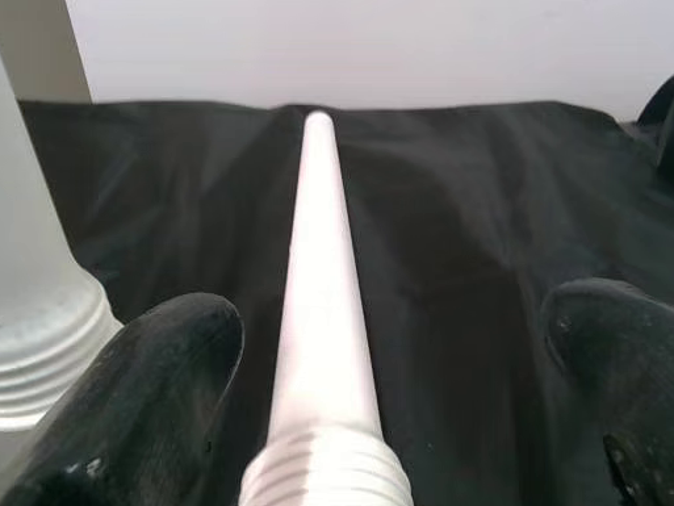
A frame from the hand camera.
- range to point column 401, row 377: 20.0 cm
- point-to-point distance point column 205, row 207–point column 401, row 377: 16.3 cm
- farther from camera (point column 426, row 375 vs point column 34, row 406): point column 426, row 375
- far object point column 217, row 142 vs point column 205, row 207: point column 217, row 142
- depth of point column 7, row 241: 13.2 cm
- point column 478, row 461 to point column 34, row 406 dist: 13.3 cm
